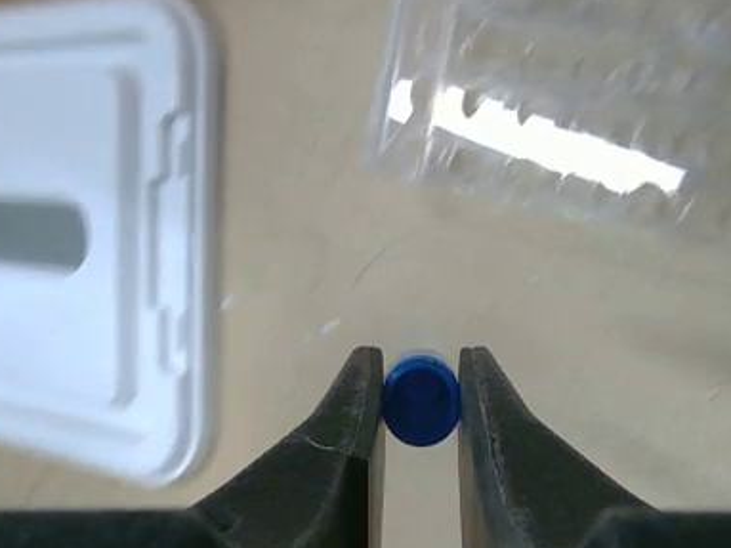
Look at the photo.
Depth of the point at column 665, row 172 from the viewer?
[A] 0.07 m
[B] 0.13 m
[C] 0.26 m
[C] 0.26 m
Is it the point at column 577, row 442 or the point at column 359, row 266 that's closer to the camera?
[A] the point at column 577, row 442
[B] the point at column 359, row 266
[A] the point at column 577, row 442
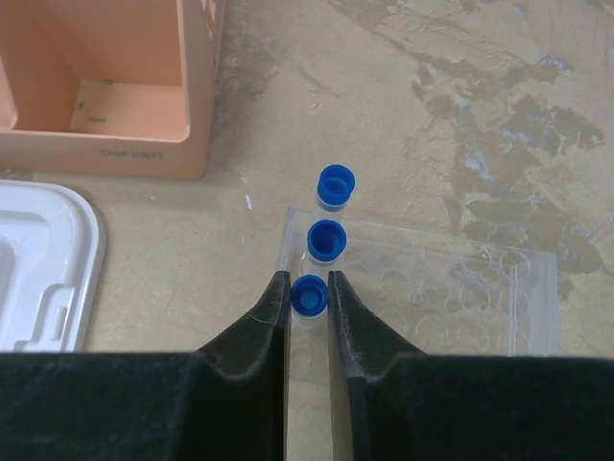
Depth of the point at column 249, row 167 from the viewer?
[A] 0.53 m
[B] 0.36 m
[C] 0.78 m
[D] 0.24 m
[D] 0.24 m
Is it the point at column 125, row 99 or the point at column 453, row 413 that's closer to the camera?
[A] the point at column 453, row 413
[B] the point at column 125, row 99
[A] the point at column 453, row 413
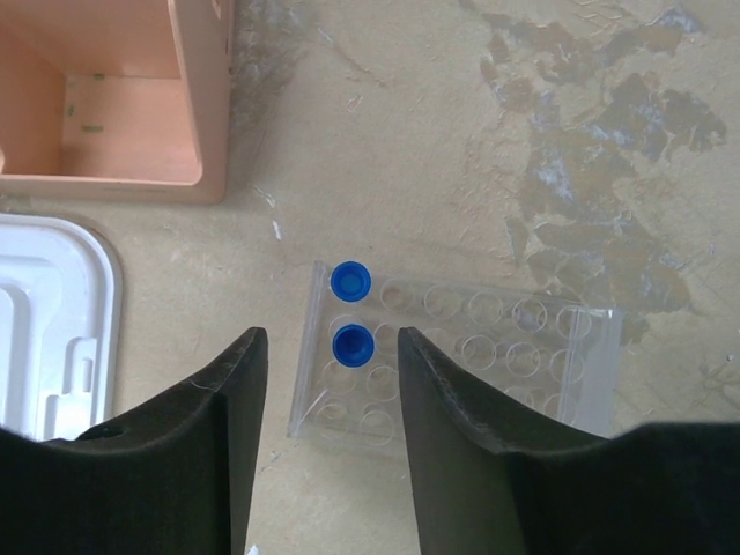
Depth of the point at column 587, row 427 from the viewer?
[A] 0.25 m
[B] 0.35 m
[A] 0.25 m
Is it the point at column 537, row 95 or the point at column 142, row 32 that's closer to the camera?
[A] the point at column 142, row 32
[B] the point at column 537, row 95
[A] the point at column 142, row 32
